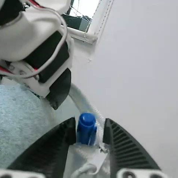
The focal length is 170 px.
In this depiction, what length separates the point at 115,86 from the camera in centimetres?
57.4

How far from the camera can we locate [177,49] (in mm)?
439

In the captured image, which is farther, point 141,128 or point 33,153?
point 141,128

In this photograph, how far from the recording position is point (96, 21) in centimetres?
61.2

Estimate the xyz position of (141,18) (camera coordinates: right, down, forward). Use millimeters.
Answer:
(156, -211, 501)

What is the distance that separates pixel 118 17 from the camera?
55.3cm

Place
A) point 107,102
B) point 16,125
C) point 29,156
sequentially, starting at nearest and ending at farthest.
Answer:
point 29,156 < point 16,125 < point 107,102

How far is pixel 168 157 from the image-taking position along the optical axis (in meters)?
0.46

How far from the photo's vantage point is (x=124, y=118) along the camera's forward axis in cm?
55.2

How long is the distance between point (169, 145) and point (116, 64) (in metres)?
0.29

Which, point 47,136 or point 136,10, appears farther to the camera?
point 136,10

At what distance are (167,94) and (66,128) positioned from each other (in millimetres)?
418

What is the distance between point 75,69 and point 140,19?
1.042 ft

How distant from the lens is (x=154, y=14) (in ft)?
1.56

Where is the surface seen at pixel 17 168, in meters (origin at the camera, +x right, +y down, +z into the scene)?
(-0.032, 0.035, 0.075)

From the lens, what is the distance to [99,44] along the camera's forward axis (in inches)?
24.05

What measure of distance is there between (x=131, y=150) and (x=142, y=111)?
443mm
